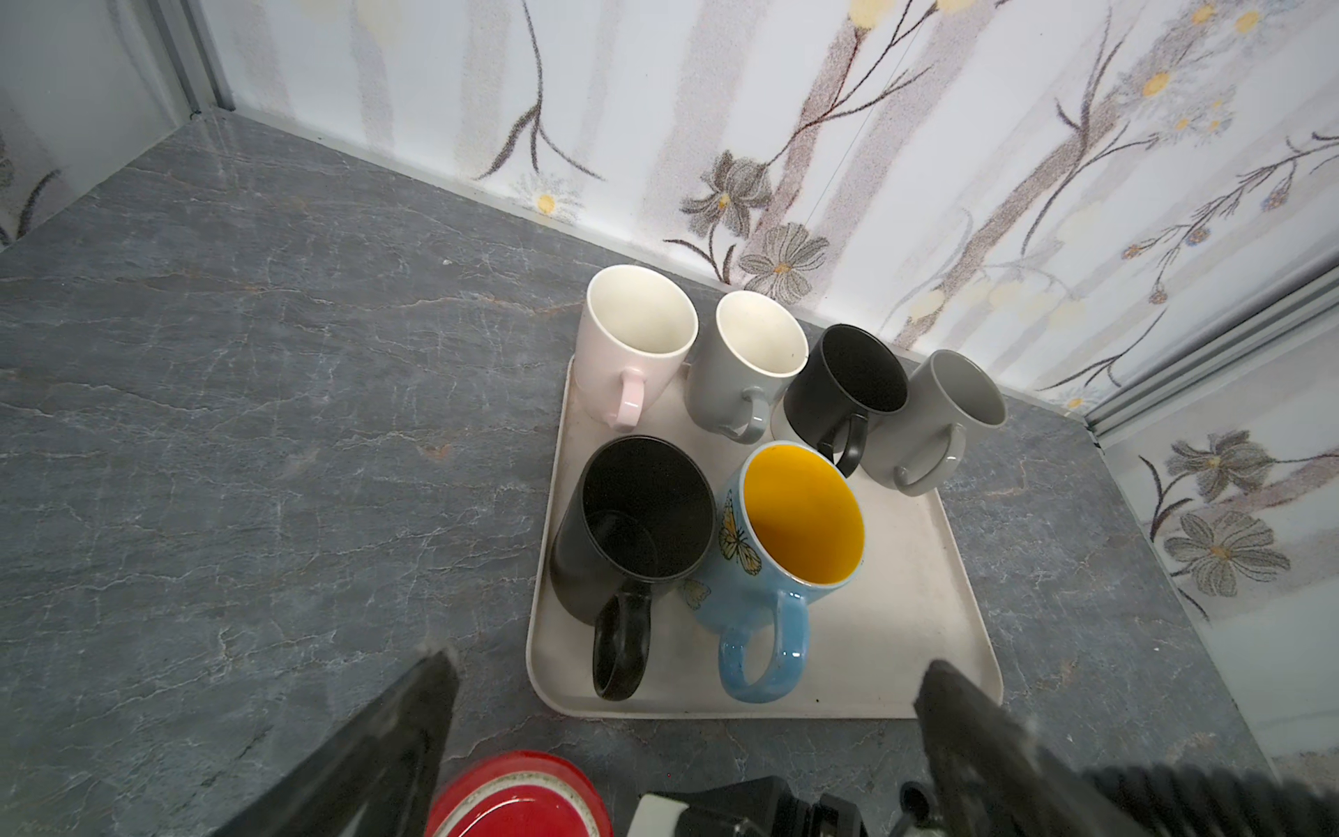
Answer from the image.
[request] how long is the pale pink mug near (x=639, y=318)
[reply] I'd put the pale pink mug near (x=639, y=318) at 110 mm.
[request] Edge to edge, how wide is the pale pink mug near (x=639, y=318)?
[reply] I'd put it at 70 mm.
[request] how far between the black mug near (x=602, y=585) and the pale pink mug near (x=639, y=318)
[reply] About 194 mm apart.
